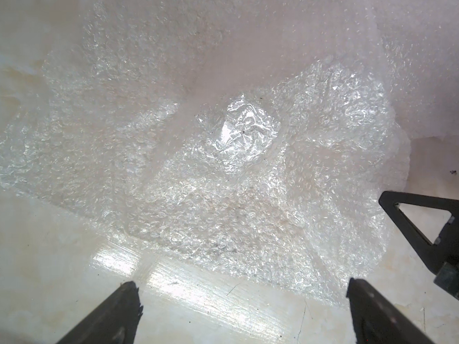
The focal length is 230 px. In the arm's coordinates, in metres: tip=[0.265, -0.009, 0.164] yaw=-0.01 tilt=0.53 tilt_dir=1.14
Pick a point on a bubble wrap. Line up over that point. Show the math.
Bubble wrap: pixel (216, 132)
Spot straight below the gripper: (205, 221)
Error right in the image ≈ 0.011 m
Error up in the image ≈ 0.085 m
Image right, in the arm's axes = (cos(yaw), sin(yaw)) = (cos(-0.01), sin(-0.01)) = (1.000, -0.010)
Image up, in the arm's axes = (-sin(yaw), cos(yaw)) = (0.010, 1.000)
Move = error right × image right + error up × image up = 0.011 × (1.000, -0.010) + 0.085 × (0.010, 1.000) = (0.012, 0.085) m
Goal = tip + move = (0.265, -0.009) + (0.012, 0.085) = (0.277, 0.076) m
Distance to move = √(0.012² + 0.085²) = 0.086 m
Already lined up (within 0.02 m)? 0.086 ≥ 0.02, so no
